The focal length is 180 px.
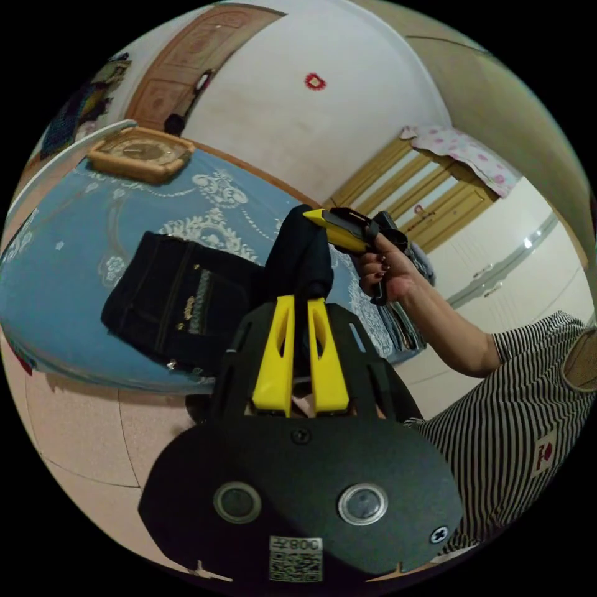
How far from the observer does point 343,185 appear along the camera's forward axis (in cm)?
186.1

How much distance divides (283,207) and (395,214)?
1.44 meters

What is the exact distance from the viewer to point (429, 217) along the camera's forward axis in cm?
125.6

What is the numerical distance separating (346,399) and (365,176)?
7.361 ft

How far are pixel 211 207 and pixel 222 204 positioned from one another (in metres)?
0.05

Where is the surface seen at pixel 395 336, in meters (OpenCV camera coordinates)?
(0.446, 0.155, 0.750)

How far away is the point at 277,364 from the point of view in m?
0.07

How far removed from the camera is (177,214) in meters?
0.34

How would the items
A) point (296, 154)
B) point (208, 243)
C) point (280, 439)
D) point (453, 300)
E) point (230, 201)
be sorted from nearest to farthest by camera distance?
point (280, 439)
point (208, 243)
point (230, 201)
point (453, 300)
point (296, 154)

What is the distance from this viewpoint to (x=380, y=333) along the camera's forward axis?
2.326 ft

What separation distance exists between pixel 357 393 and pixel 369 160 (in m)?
2.29

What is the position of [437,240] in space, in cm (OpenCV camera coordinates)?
(122.5, -56.6, 122.2)

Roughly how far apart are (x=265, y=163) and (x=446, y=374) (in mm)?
2769

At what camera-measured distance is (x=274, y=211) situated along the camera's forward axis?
63.0 centimetres

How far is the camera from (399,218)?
4.903ft

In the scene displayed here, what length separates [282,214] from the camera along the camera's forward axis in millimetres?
656

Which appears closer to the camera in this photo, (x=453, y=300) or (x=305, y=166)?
(x=453, y=300)

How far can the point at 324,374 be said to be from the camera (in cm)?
7.2

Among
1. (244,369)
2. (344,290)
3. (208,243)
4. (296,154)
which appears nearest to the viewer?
(244,369)

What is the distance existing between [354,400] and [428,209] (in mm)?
1926

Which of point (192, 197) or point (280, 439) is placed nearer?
point (280, 439)

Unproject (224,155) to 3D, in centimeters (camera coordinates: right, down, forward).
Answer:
(-85.2, -164.3, 139.1)

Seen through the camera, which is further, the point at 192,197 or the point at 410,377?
the point at 410,377
